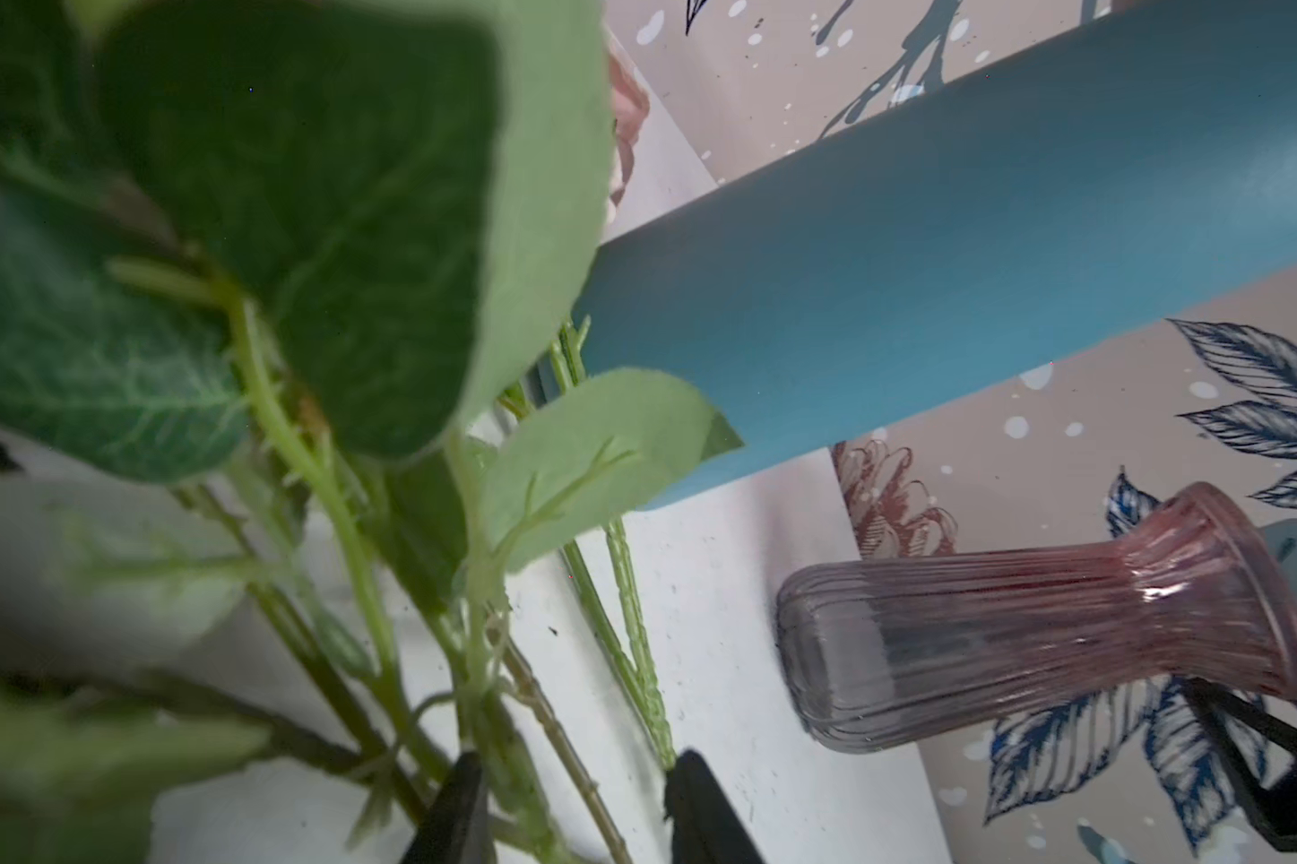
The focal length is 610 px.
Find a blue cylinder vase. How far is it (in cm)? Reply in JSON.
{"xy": [1192, 142], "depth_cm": 13.8}
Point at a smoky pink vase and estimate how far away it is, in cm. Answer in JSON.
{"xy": [941, 643], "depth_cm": 31.9}
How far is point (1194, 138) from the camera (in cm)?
13.7
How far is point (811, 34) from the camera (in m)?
0.54
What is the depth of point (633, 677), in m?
0.21
